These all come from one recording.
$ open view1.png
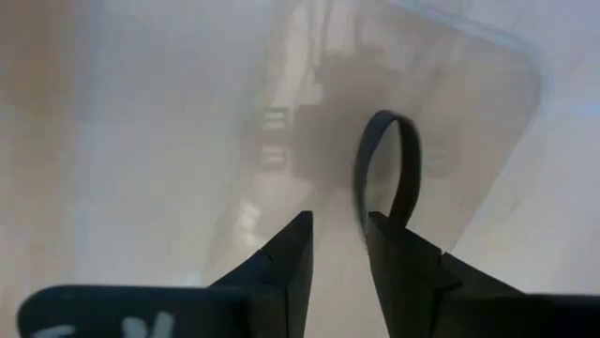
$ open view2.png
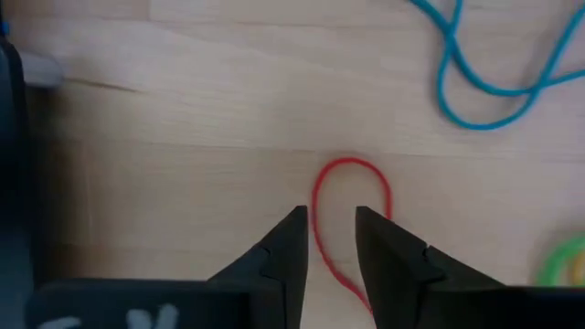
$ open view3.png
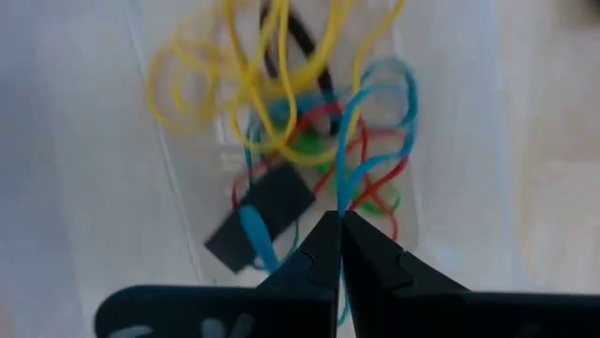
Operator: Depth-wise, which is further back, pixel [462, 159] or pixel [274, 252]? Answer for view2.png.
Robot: Pixel [462, 159].
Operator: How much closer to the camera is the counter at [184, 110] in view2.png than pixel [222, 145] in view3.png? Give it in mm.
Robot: 30 mm.
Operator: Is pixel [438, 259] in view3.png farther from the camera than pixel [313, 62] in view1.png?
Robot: Yes.
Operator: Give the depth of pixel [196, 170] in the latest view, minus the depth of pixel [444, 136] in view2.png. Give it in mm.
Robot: 33 mm.
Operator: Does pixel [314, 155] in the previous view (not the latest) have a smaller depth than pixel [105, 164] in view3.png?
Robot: Yes.
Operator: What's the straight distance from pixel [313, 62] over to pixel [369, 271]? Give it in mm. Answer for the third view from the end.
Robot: Roughly 108 mm.
